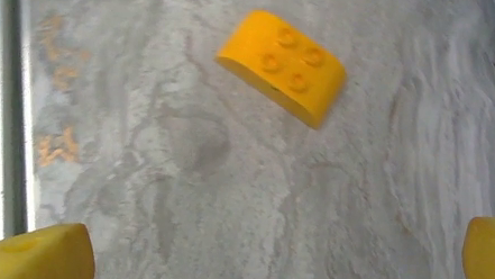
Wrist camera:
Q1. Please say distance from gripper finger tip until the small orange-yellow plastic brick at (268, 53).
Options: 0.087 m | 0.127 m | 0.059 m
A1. 0.127 m

